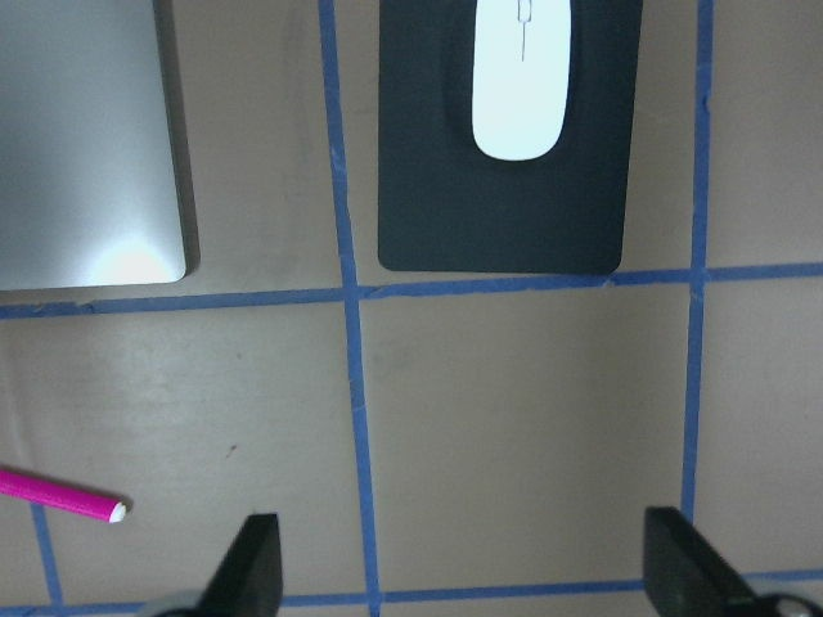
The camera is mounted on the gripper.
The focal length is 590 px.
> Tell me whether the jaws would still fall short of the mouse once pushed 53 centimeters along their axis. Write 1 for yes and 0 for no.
0
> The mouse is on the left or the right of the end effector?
Right.
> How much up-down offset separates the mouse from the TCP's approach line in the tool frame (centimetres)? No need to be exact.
Up 20 centimeters.
